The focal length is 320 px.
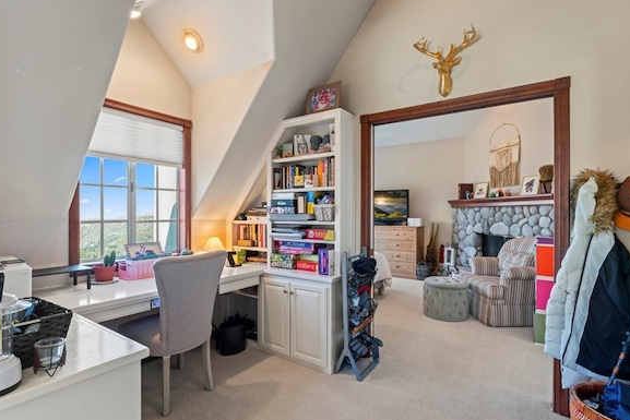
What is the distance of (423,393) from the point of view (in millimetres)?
2329

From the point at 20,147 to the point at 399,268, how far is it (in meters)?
6.02

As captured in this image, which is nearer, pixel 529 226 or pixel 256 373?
pixel 256 373

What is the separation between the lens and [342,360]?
2632 millimetres

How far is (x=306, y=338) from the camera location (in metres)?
2.67

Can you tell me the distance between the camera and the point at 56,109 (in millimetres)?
1624

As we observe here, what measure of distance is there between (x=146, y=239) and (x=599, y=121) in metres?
3.43

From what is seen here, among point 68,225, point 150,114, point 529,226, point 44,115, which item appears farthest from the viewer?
point 529,226

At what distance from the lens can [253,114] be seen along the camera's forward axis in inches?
105

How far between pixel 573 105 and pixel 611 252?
91 cm

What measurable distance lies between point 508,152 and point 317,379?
4774mm

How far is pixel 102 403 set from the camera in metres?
1.02

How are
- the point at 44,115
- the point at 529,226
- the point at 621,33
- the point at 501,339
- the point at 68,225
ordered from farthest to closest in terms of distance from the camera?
1. the point at 529,226
2. the point at 501,339
3. the point at 68,225
4. the point at 621,33
5. the point at 44,115

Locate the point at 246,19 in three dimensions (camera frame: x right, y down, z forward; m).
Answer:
(-0.49, -1.35, 2.31)

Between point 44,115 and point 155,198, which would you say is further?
point 155,198

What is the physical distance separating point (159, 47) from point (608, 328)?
3.77 m

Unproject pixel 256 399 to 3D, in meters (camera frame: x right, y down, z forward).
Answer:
(-0.41, 1.30, 2.18)

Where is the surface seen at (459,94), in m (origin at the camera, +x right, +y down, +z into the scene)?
(1.04, -0.84, 2.41)

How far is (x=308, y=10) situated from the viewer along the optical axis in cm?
234

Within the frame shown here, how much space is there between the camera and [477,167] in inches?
238

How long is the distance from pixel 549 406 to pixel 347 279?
5.11ft

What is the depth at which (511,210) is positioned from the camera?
5308 millimetres
